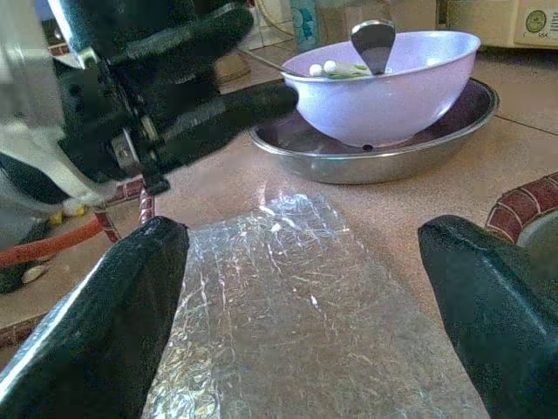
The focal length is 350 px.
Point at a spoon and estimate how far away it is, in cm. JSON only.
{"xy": [372, 37], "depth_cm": 17.8}
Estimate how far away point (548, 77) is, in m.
0.328
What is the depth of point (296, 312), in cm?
16.1
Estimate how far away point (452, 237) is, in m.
0.080
